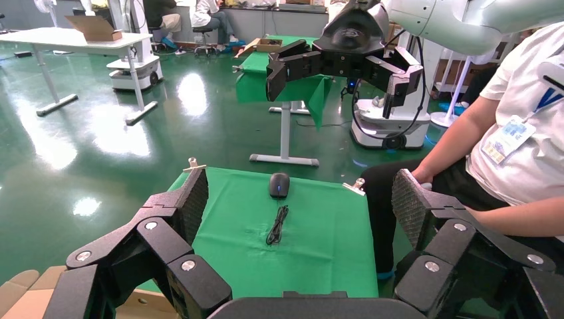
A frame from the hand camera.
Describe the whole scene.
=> A robot's black grippers reach towards a cloth-covered table holding a computer mouse and a bundled cable. A person in a white shirt sits to the right, beneath a pale robot arm. Behind them is a workspace with a shiny floor, more tables, robotic equipment and other people.
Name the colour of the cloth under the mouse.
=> Green
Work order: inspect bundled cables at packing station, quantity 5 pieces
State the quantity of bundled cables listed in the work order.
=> The work order lists 5 pieces.
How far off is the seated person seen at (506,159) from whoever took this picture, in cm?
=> 63.8 cm
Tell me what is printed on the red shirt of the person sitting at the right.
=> The shirt is white, not red.
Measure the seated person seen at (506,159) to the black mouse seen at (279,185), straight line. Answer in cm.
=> 55.9 cm
